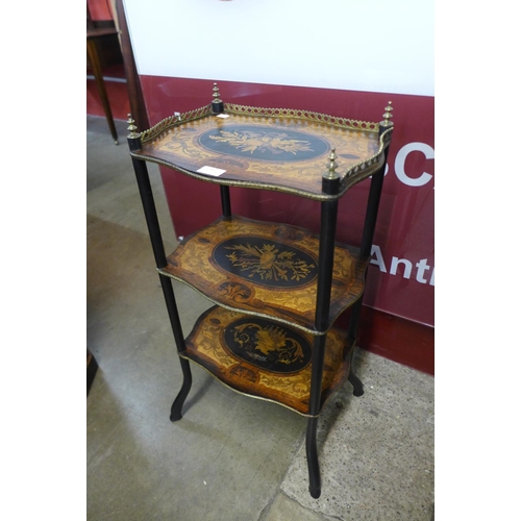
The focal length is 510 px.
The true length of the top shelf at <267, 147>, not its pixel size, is 433 millimetres.
